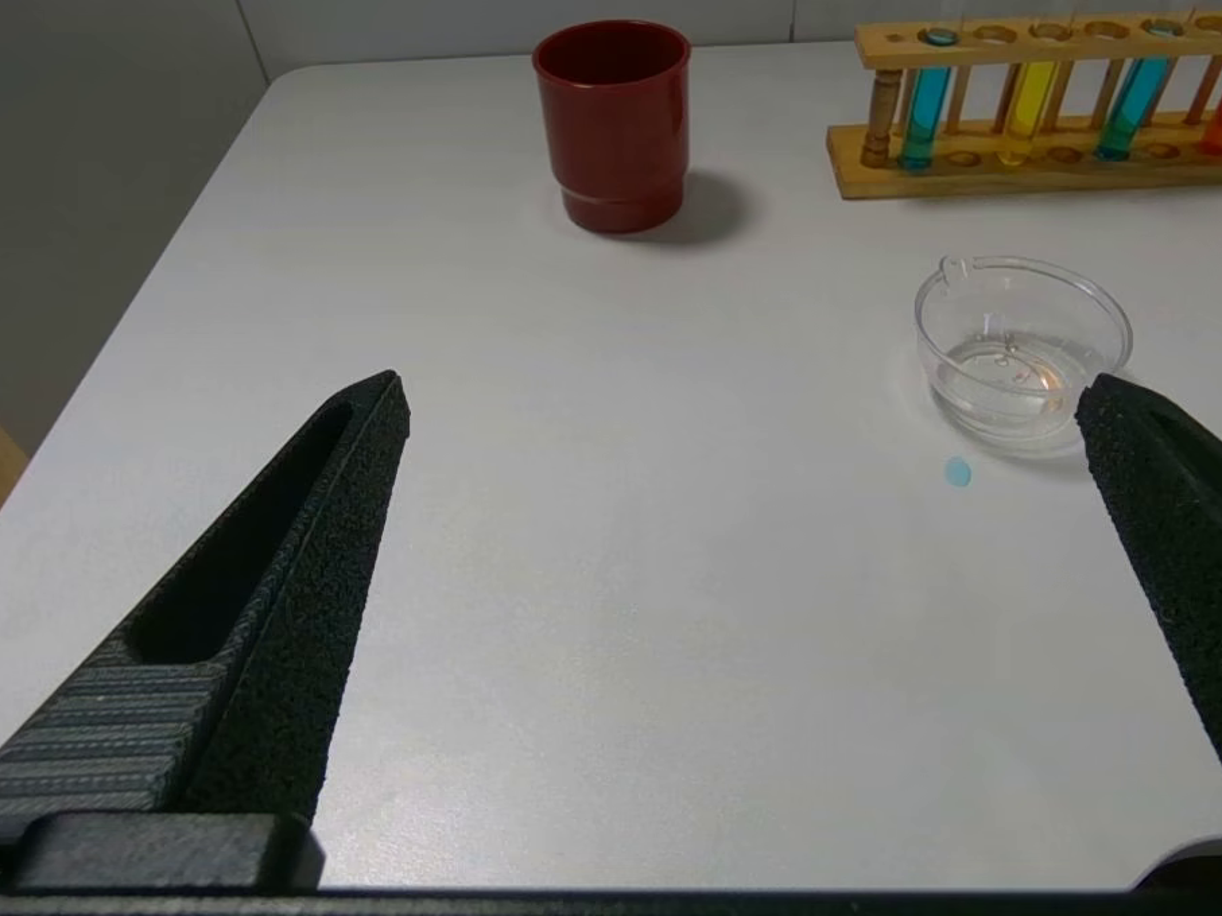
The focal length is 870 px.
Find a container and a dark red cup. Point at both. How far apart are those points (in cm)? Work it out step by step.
Container: at (1020, 266), depth ≈ 40.4 cm
Dark red cup: at (612, 120), depth ≈ 43.2 cm
Offset across the image ≈ 20.7 cm
Depth offset = 43.2 − 40.4 = 2.8 cm
Total distance = √(offset across the image² + depth offset²) = √(20.7² + 2.8²) = 20.9 cm
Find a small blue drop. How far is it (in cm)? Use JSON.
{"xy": [957, 472], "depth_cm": 36.2}
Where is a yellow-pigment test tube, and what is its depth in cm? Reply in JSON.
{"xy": [1028, 101], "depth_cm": 49.0}
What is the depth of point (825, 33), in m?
0.657
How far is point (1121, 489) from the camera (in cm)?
11.4
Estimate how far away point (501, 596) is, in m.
0.329
